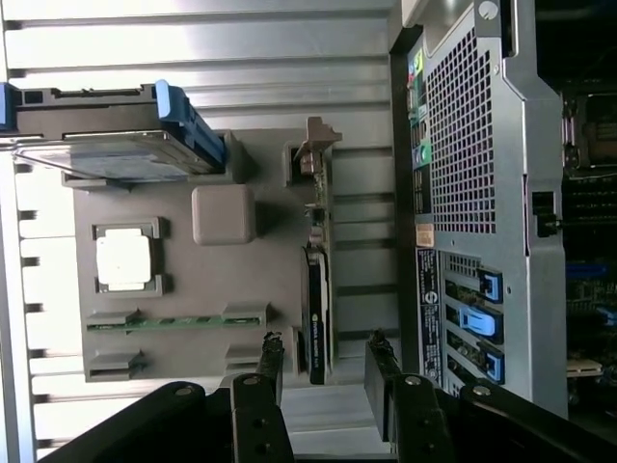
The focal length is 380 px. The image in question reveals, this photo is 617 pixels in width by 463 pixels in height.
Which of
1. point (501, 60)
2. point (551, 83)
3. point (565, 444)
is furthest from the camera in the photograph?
point (551, 83)

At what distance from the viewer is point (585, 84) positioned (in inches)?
12.22

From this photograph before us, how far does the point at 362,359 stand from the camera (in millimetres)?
334

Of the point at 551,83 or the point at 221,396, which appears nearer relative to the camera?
the point at 221,396

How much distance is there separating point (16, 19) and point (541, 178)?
1.347 ft

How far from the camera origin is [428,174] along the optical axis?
27.8 cm

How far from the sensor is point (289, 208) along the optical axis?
32.3 cm

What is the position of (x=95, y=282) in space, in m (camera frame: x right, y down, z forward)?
(-0.171, 0.037, 0.305)

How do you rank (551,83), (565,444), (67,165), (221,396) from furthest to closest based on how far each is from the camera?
(551,83), (67,165), (221,396), (565,444)

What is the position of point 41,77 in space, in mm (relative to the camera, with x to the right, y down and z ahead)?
(-226, -135, 319)

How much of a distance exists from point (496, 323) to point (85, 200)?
31.7cm

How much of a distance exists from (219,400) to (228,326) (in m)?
0.200

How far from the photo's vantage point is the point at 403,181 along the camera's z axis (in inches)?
12.29

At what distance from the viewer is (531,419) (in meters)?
0.084

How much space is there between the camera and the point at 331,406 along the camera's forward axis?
1.095 feet

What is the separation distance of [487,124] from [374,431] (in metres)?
0.273

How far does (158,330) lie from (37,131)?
175 mm

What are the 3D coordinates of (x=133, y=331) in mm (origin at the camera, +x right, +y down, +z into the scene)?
(-135, 74, 293)

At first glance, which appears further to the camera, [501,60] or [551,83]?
[551,83]

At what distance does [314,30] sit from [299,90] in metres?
0.053

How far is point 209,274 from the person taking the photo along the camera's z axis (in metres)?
0.322

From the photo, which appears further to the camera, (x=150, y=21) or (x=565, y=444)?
(x=150, y=21)

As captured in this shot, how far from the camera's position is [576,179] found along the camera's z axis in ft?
1.026
